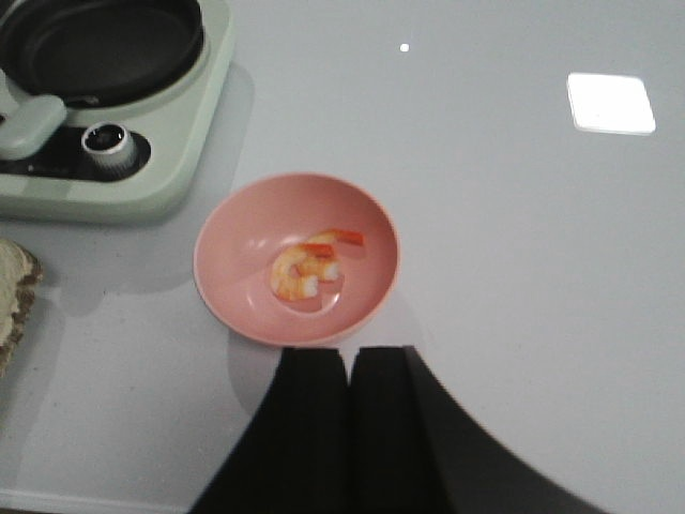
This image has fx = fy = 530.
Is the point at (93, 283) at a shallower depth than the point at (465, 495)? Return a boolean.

false

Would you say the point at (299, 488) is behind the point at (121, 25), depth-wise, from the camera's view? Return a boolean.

false

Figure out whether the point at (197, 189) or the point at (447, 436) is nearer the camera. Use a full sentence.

In the comparison between the point at (447, 436) and the point at (197, 189), the closer to the camera is the point at (447, 436).

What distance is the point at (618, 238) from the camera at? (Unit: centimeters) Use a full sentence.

The distance between the lens and the point at (618, 238) is 41.6 cm.

